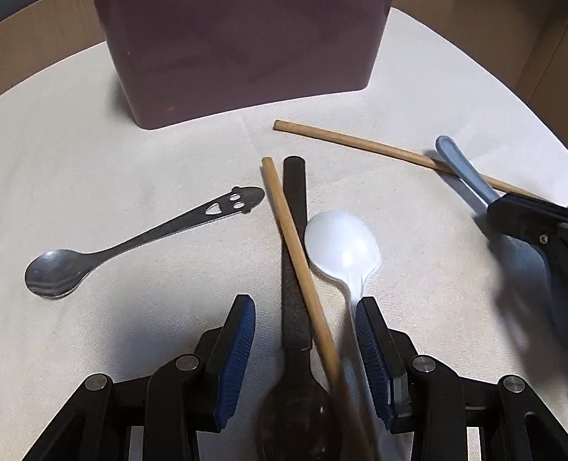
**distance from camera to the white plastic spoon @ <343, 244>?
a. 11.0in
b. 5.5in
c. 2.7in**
b. 5.5in

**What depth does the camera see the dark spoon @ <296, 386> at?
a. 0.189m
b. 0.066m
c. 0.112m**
c. 0.112m

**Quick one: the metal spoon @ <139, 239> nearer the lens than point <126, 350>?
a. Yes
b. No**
b. No

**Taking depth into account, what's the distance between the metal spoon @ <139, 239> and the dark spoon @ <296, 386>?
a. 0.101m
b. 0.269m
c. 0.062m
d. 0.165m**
a. 0.101m

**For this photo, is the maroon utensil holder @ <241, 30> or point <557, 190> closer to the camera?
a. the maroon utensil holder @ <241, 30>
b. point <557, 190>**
a. the maroon utensil holder @ <241, 30>

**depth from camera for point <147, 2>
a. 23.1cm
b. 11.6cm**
b. 11.6cm

